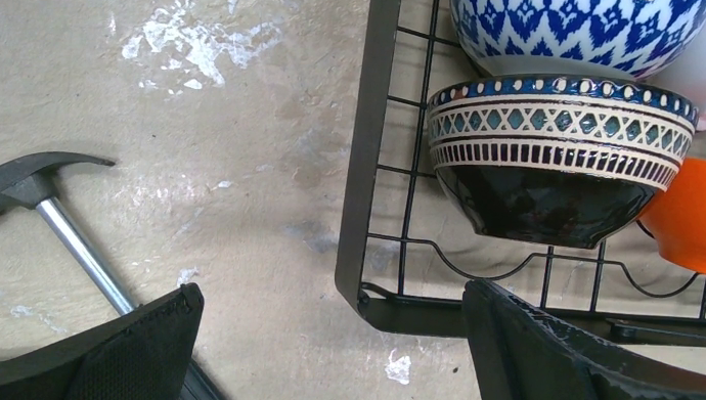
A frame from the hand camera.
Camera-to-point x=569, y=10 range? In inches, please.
Somewhere near 6.2 inches.
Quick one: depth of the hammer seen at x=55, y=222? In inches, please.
Maybe 8.0 inches.
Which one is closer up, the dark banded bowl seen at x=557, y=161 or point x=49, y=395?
Closer: point x=49, y=395
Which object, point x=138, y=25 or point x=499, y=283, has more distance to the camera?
Point x=499, y=283, I'd say.
